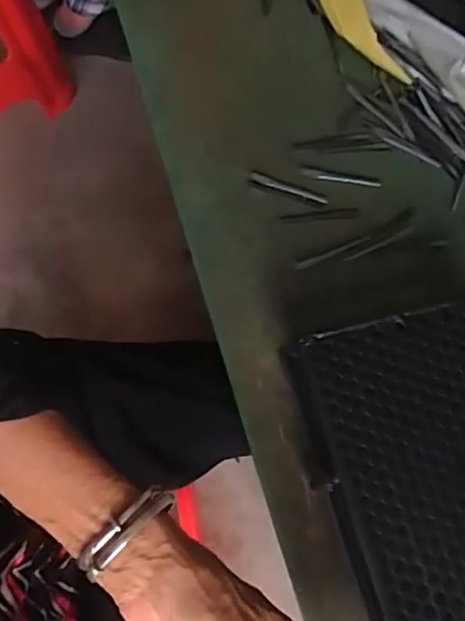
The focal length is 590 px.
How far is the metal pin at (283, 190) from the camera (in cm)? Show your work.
Edge pixels: (248, 175), (328, 204)
Real size ≈ 7.1 cm
Size in the image = sqrt((328 - 248)^2 + (204 - 175)^2) = 85 px
Distance = focal length * real size / size in the image = 590 * 7.1 / 85 = 49.3 cm
